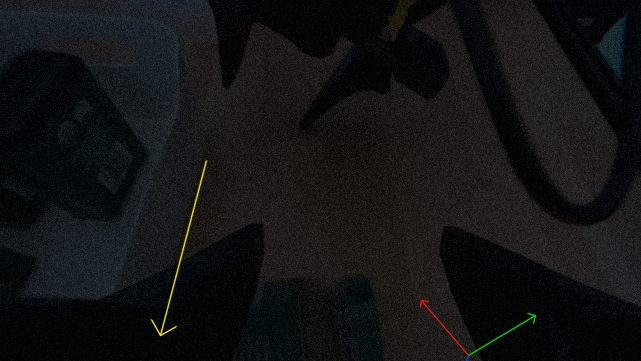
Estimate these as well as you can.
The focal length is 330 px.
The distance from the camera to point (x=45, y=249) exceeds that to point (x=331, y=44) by 6.1 cm.
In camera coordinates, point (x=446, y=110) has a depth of 26.3 cm.
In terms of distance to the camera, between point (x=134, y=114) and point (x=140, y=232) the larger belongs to point (x=134, y=114).
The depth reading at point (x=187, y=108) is 20.0 cm.
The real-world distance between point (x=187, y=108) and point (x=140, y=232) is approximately 8.4 cm.
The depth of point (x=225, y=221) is 21.3 cm.
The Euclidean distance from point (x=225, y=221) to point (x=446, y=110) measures 19.1 cm.
